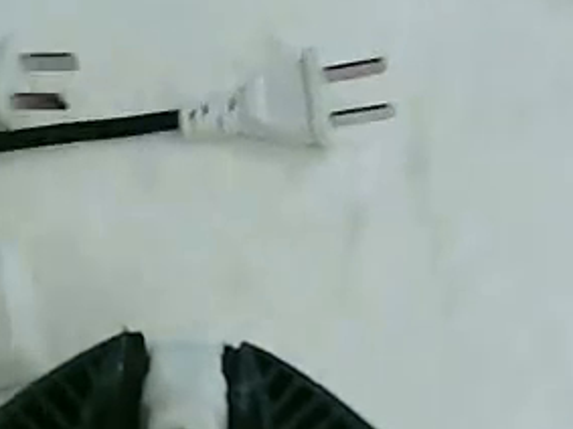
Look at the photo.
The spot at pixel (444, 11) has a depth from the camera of 24.1 centimeters.
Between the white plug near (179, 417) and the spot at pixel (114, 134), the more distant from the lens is the spot at pixel (114, 134).
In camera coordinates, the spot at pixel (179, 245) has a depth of 21.8 centimeters.
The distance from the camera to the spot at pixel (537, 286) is 20.9 centimeters.
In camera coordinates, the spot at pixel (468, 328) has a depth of 20.6 centimeters.
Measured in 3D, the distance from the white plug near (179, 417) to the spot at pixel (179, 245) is 10.2 centimeters.
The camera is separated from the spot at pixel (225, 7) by 24.6 centimeters.
